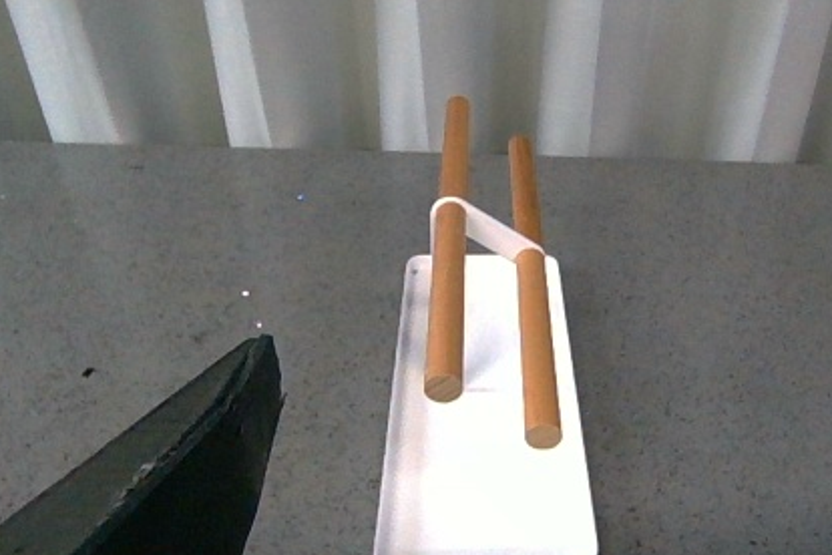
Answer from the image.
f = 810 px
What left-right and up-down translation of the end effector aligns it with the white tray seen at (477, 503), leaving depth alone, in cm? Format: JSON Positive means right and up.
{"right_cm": -3.2, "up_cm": -26.4}
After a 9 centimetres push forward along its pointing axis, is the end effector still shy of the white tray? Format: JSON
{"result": true}
